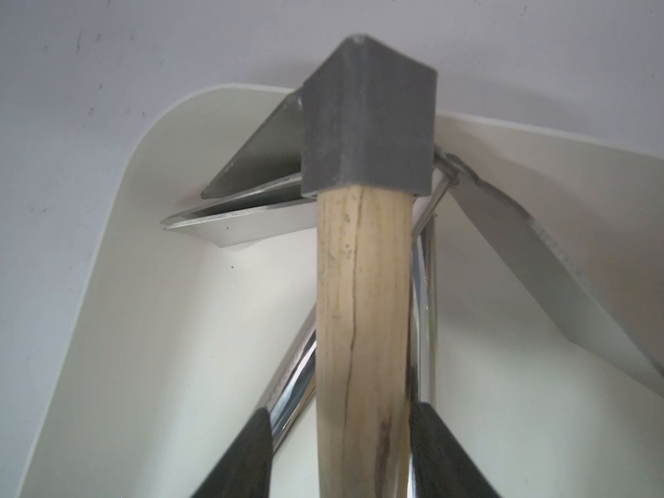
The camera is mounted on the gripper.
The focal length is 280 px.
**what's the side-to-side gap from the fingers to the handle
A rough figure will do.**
right by 1 cm

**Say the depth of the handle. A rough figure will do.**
7 cm

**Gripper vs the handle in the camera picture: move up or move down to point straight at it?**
up

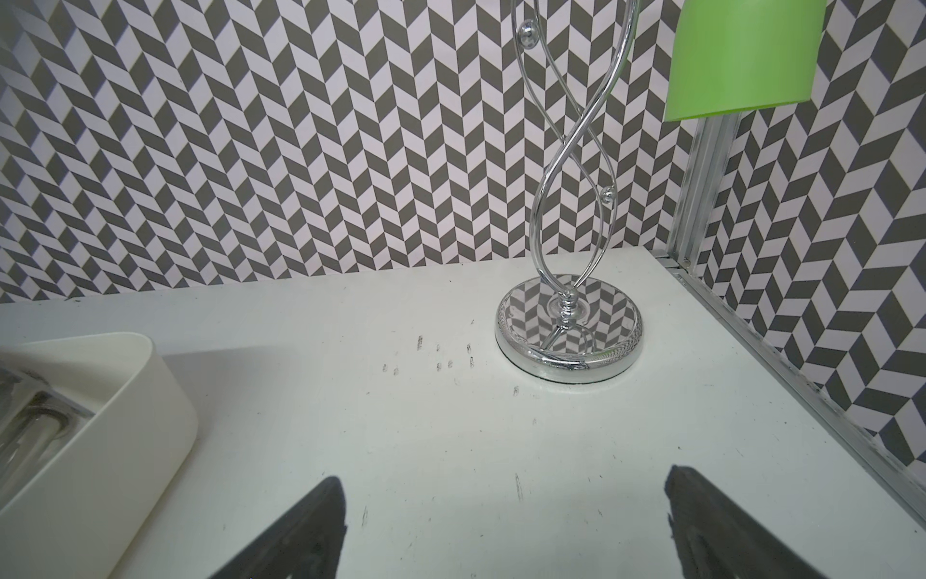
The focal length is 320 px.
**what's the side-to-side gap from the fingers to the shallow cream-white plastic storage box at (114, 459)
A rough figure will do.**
left by 20 cm

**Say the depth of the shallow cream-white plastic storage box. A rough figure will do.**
18 cm

